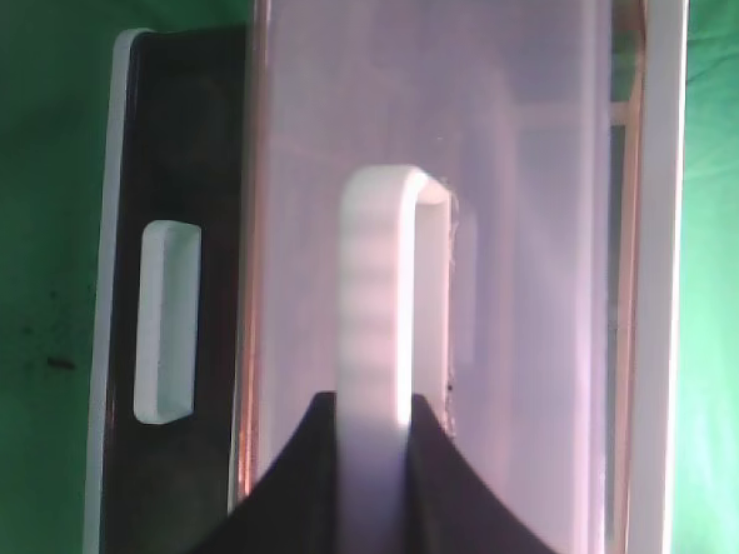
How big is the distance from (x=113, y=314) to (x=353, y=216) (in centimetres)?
30.5

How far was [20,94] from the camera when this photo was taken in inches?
13.47

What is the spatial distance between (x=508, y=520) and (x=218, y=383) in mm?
294

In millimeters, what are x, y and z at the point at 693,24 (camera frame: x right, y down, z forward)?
(231, -181, 436)

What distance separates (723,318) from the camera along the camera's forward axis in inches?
16.00

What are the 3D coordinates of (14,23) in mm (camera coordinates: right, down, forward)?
(-196, -140, 337)

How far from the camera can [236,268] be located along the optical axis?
35.2 cm

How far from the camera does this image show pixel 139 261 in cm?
36.1

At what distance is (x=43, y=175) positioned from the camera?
353 mm

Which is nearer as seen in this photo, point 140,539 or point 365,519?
point 365,519

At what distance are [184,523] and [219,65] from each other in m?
0.264

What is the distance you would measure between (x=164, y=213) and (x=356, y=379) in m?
0.298

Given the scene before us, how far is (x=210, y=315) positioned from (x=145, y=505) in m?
0.112

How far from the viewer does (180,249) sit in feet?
1.150

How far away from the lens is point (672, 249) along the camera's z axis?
23.3 cm

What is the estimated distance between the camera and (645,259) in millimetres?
237

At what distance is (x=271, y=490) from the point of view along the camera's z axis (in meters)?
0.083

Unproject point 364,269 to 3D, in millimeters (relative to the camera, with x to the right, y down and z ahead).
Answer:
(-1, -1, 100)

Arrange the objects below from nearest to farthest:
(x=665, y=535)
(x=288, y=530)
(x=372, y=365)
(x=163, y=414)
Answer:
(x=288, y=530)
(x=372, y=365)
(x=665, y=535)
(x=163, y=414)

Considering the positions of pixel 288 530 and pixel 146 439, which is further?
pixel 146 439

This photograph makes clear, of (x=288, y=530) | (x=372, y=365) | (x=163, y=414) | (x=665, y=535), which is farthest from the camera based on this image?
(x=163, y=414)

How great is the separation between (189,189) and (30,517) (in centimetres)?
20.3

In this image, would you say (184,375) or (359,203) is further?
(184,375)
